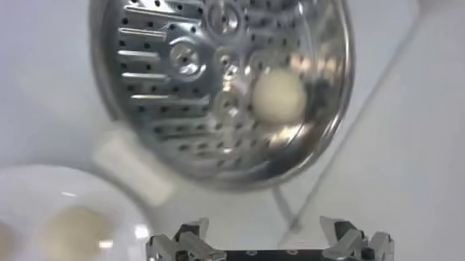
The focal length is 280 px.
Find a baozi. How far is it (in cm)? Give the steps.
Location: (277, 97)
Endpoints: (279, 68), (279, 124)
Apparent size = 124 − 68 = 56 px
Actual size ≈ 7.6 cm
Distance = focal length × actual size ÷ apparent size = 280 × 7.6 ÷ 56 = 38.0 cm
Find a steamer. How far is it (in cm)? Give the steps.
Location: (164, 91)
Endpoints: (103, 93), (350, 93)
Apparent size = 350 − 103 = 247 px
Actual size ≈ 29.0 cm
Distance = focal length × actual size ÷ apparent size = 280 × 29.0 ÷ 247 = 32.9 cm
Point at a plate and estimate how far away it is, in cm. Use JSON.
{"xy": [26, 189], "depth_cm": 37.9}
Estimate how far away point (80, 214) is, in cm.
41.3
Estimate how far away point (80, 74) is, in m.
0.40
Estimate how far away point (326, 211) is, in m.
0.64
